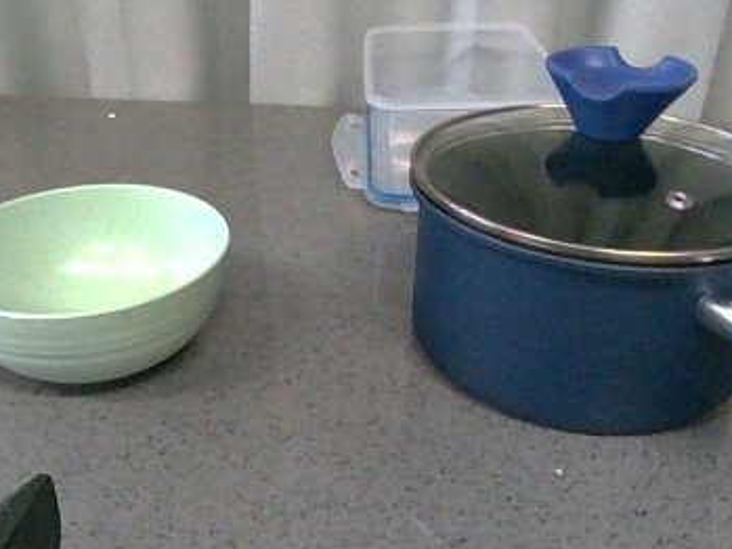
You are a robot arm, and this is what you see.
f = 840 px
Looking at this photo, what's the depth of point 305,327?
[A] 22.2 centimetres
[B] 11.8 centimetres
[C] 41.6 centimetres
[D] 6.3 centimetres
[C]
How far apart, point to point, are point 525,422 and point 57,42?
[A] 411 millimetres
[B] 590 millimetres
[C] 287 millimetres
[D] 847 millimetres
[B]
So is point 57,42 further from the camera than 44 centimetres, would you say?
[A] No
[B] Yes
[B]
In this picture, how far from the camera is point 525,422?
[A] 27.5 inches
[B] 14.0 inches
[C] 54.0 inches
[B]
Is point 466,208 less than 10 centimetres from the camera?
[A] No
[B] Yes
[A]
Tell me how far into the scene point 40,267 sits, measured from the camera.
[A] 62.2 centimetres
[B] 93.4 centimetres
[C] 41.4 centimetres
[C]
